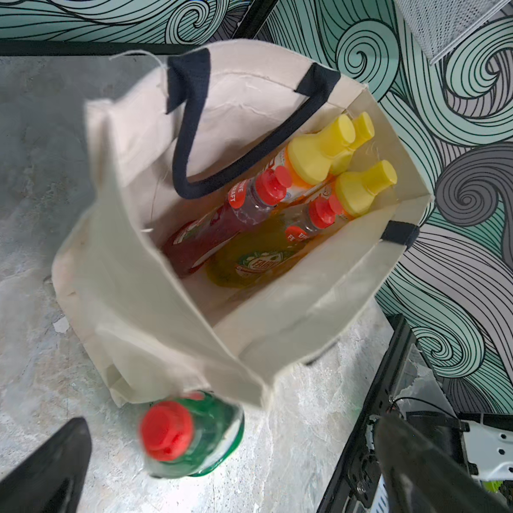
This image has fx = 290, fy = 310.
**Question:** The shopping bag located at (x=182, y=107) won't move. To reach it, does the red bottle located at (x=253, y=196) go up or down in the image?
**Answer:** up

**Question:** Does the hand show up to the right of the red bottle located at (x=253, y=196) in the frame?
**Answer:** nope

**Question:** Please indicate whether the shopping bag located at (x=182, y=107) is to the right or left of the gripper jaws in the image.
**Answer:** left

**Question:** camera-relative depth of the red bottle located at (x=253, y=196) versus the shopping bag located at (x=182, y=107): closer or farther?
**Answer:** farther

